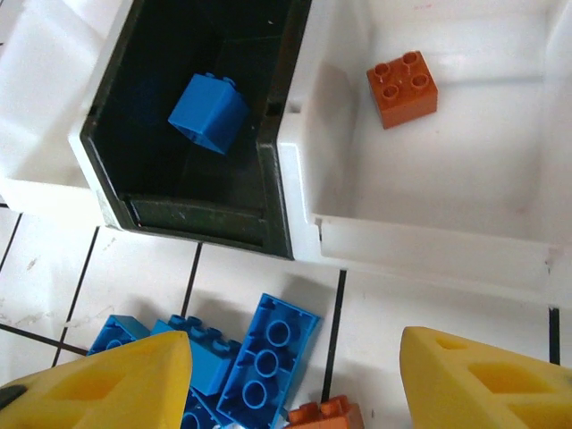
Input: Should a gripper that must stay clear of the orange lego at pixel x=402, y=88 avoid moving right from the blue lego at pixel x=207, y=112, as seen by the camera?
A: no
B: yes
Output: B
Input: If a tool sweeps the blue lego at pixel x=207, y=112 rightward in the camera image, does the blue lego at pixel x=207, y=112 get closer to the orange lego at pixel x=402, y=88?
A: no
B: yes
Output: B
Input: Suppose someone pokes the white tray at pixel x=465, y=170 so it slides left in the picture; does it go away from the centre or toward the centre of the frame?
A: toward the centre
B: away from the centre
Output: A
